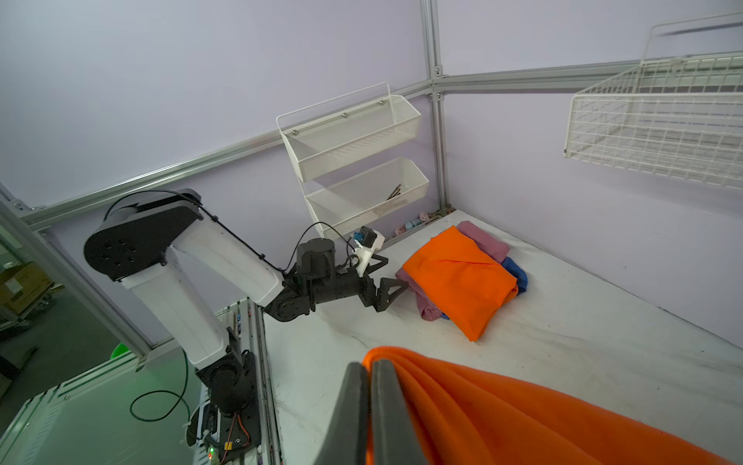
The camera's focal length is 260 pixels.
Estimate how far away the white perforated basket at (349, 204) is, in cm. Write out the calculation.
Real size ~ 14.6 cm
Opposite edges: (359, 173), (378, 218)
Apparent size = sqrt((378 - 359)**2 + (218 - 173)**2) = 49 px
Depth = focal length * real size / apparent size = 260 * 14.6 / 49 = 77.5 cm
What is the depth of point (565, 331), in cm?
49.3
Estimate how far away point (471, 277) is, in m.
0.562
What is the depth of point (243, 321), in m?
0.722
